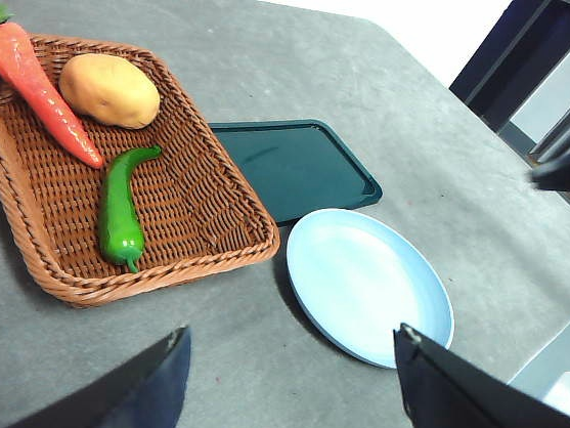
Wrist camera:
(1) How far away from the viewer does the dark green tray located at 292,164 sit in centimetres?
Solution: 59.4 cm
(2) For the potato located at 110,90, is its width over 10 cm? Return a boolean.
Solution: false
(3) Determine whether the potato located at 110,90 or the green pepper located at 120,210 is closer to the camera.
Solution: the green pepper
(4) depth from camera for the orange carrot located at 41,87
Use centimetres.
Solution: 39.4 cm
